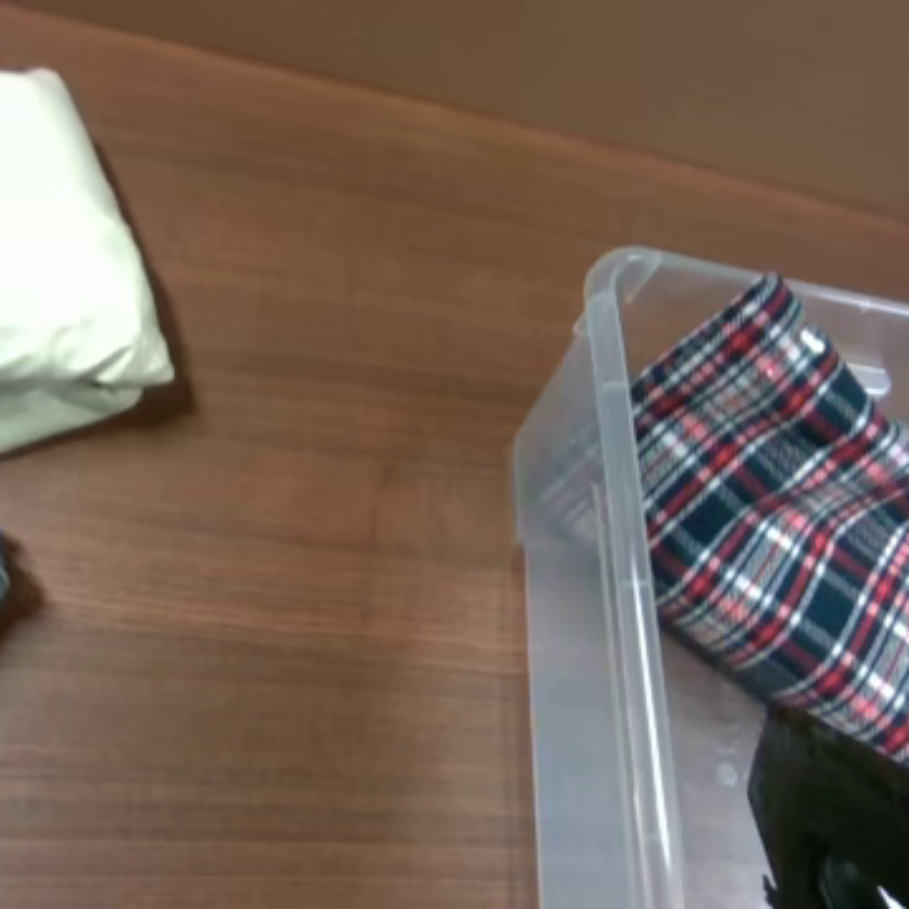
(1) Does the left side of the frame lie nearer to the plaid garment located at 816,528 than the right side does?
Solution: no
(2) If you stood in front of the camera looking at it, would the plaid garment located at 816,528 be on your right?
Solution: no
